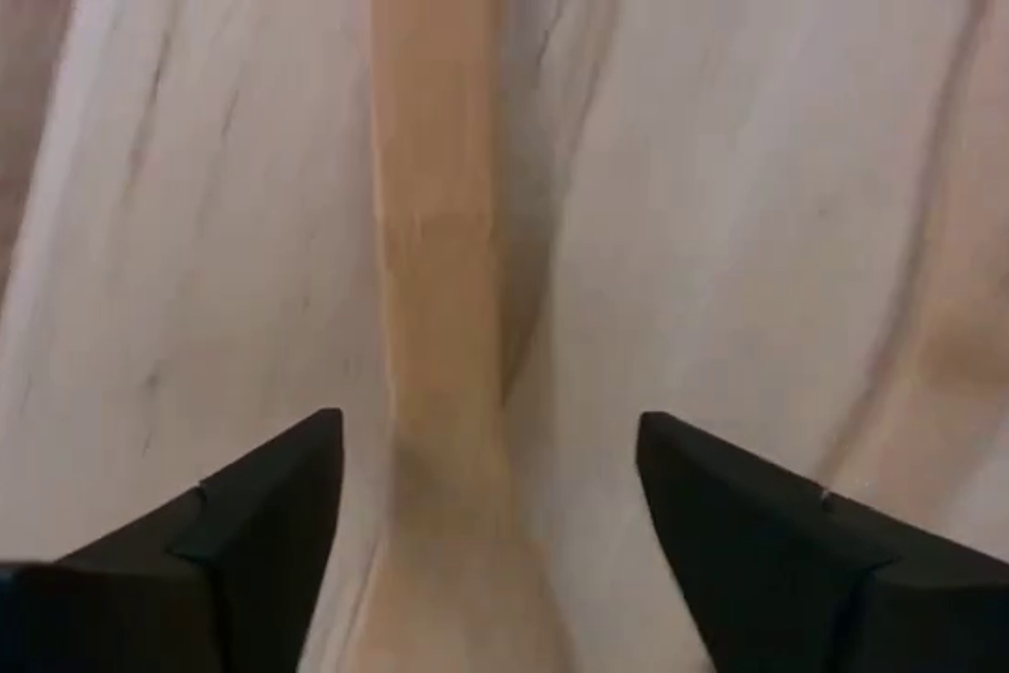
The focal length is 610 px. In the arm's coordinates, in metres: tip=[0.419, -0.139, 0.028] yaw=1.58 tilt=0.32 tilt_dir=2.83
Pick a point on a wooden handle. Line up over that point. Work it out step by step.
Wooden handle: at (440, 356)
Going straight down, the gripper lands at: (477, 432)
Offset right in the picture: about -0.008 m
Offset up in the picture: about 0.016 m
Picture right, in the arm's axes = (cos(yaw), sin(yaw)) = (cos(1.58), sin(1.58)) = (-0.009, 1.000)
Picture up, in the arm's axes = (-sin(yaw), cos(yaw)) = (-1.000, -0.009)
Move = offset right * picture right + offset up * picture up = -0.008 * (-0.009, 1.000) + 0.016 * (-1.000, -0.009) = (-0.016, -0.008) m
New position = tip + move = (0.419, -0.139) + (-0.016, -0.008) = (0.403, -0.147) m
Distance to move = sqrt((-0.016)^2 + (-0.008)^2) = 0.018 m
Lined up before moving (within 0.02 m)? 0.018 < 0.02, so yes
